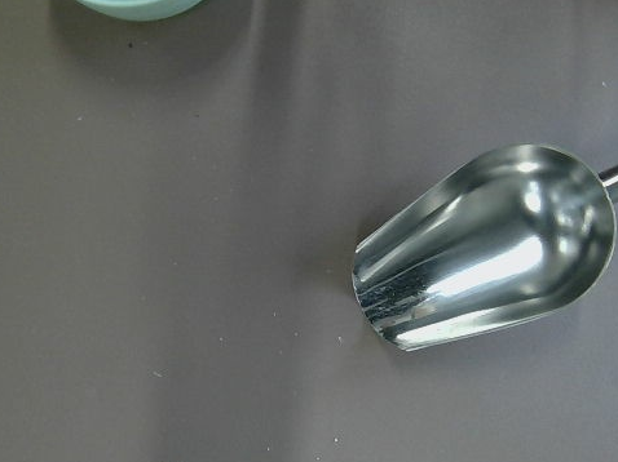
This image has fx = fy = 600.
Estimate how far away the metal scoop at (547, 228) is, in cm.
32.9
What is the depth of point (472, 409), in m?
0.36
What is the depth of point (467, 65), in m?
0.37
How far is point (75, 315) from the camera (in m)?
0.39
